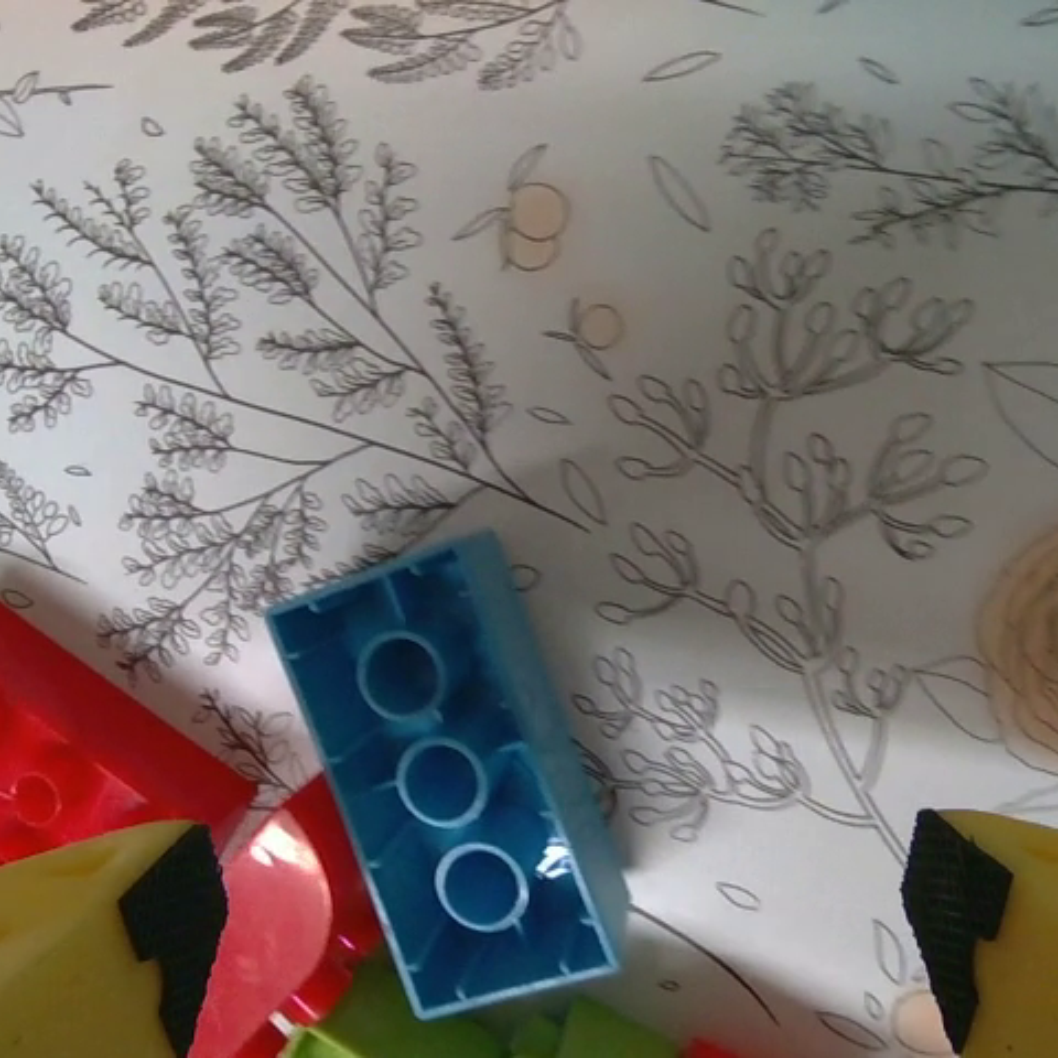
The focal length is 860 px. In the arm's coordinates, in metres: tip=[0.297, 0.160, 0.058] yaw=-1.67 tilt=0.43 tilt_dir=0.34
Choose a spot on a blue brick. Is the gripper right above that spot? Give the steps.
Blue brick: at (411, 662)
Going straight down, the gripper lands at: (614, 735)
Error right in the picture ≈ -0.029 m
Error up in the picture ≈ 0.014 m
Picture right, in the arm's axes = (cos(yaw), sin(yaw)) = (cos(-1.67), sin(-1.67)) = (-0.099, -0.995)
Picture up, in the arm's axes = (-sin(yaw), cos(yaw)) = (0.995, -0.099)
Move = error right * picture right + error up * picture up = -0.029 * (-0.099, -0.995) + 0.014 * (0.995, -0.099) = (0.017, 0.027) m
New position = tip + move = (0.297, 0.160) + (0.017, 0.027) = (0.314, 0.187) m
Length of the move = sqrt(0.017^2 + 0.027^2) = 0.032 m
Lined up (within 0.02 m)? 0.032 >= 0.02, so no
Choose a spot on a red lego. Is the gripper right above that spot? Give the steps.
Red lego: at (1, 750)
Going straight down, the gripper lands at: (614, 735)
Error right in the picture ≈ -0.096 m
Error up in the picture ≈ -0.002 m
Picture right, in the arm's axes = (cos(yaw), sin(yaw)) = (cos(-1.67), sin(-1.67)) = (-0.099, -0.995)
Picture up, in the arm's axes = (-sin(yaw), cos(yaw)) = (0.995, -0.099)
Move = error right * picture right + error up * picture up = -0.096 * (-0.099, -0.995) + (-0.002) * (0.995, -0.099) = (0.008, 0.096) m
New position = tip + move = (0.297, 0.160) + (0.008, 0.096) = (0.305, 0.256) m
Length of the move = sqrt(0.008^2 + 0.096^2) = 0.096 m
Lined up (within 0.02 m)? 0.096 >= 0.02, so no
